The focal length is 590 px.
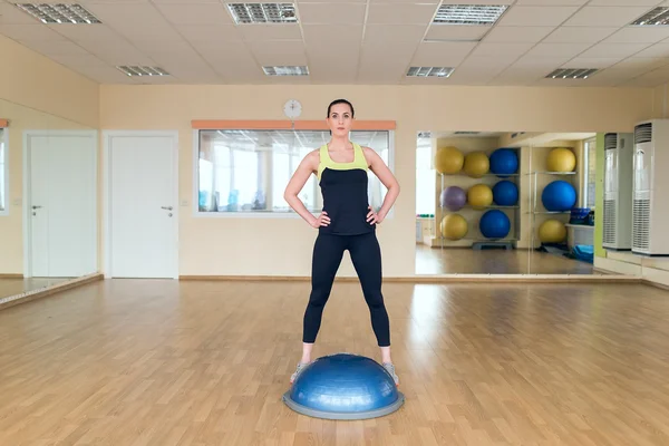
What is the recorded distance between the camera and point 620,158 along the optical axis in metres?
7.80

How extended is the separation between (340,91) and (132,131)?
2.76 metres

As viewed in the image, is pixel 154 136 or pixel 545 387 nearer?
pixel 545 387

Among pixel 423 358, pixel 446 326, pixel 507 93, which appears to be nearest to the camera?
pixel 423 358

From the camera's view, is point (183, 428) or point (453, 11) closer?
point (183, 428)

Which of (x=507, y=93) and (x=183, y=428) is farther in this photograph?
(x=507, y=93)

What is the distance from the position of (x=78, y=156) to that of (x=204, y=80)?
5.88 ft

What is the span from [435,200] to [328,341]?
559cm

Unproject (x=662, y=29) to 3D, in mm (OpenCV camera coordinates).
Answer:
(2950, -1738, 5266)

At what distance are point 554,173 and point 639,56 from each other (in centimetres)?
255

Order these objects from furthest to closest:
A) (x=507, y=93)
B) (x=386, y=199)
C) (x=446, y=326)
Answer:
(x=507, y=93) → (x=446, y=326) → (x=386, y=199)

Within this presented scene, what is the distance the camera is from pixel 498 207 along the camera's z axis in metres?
9.05

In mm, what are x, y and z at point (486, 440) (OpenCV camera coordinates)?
(625, 895, 2406)

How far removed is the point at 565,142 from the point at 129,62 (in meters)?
5.80

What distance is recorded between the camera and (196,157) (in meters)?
7.69

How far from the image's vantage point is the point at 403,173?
766cm

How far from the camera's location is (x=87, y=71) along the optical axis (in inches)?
274

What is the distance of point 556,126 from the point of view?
7.68 metres

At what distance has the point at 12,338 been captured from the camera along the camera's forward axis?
4.25 m

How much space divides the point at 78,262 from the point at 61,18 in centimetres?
313

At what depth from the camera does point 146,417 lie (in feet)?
8.73

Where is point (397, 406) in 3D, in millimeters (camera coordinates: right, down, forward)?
(297, 864, 2762)

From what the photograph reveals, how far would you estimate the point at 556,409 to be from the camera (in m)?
2.79
